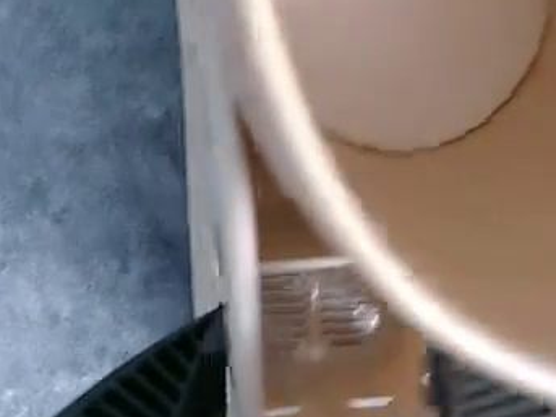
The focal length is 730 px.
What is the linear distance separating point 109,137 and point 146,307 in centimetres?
5.4

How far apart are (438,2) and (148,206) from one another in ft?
0.338

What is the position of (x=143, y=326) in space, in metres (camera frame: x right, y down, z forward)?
(-0.042, 0.037, 0.228)

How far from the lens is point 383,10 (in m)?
0.175

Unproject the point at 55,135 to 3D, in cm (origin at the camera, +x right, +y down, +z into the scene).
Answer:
(-6.6, -2.2, 21.7)

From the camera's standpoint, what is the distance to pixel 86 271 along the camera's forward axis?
8.80 inches

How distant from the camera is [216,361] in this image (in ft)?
0.405

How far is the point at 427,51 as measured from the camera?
177 millimetres

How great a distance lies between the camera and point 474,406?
10.0 cm

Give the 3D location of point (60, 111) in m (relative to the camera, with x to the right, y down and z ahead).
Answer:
(-0.064, -0.029, 0.216)

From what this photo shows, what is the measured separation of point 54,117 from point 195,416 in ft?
0.422

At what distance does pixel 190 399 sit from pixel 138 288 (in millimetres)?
117

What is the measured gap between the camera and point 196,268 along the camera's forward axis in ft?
0.741

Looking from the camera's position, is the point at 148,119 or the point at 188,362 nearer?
the point at 188,362

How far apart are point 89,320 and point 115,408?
126 mm

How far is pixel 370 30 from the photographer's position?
17.6 centimetres

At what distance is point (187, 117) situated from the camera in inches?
8.68

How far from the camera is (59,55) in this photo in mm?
214

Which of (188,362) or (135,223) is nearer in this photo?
(188,362)

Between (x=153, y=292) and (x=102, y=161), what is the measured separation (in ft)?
0.142
